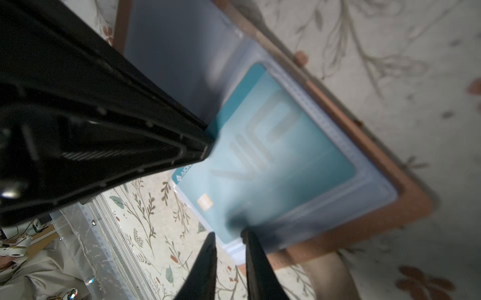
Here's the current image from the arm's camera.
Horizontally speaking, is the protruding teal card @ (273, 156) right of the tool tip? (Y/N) Y
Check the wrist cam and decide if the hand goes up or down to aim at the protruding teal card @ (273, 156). up
